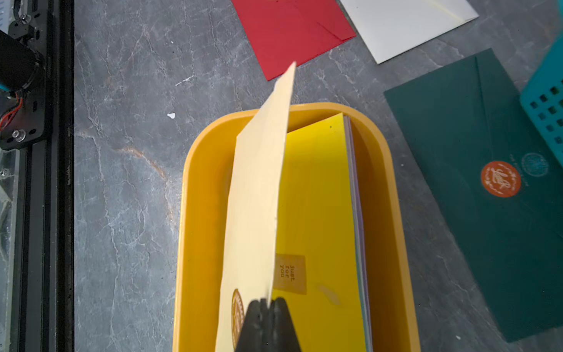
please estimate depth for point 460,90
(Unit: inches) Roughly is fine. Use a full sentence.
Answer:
The range from the camera to point 460,90 is 10 inches.
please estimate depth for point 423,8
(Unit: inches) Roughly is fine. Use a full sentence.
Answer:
The range from the camera to point 423,8 is 11 inches.
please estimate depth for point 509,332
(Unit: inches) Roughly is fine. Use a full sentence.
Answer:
The range from the camera to point 509,332 is 9 inches.
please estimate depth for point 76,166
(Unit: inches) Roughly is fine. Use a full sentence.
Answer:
The range from the camera to point 76,166 is 12 inches.
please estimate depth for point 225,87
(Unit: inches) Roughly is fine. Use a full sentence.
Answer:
The range from the camera to point 225,87 is 12 inches.
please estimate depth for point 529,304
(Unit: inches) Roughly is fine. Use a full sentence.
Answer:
The range from the camera to point 529,304 is 9 inches.
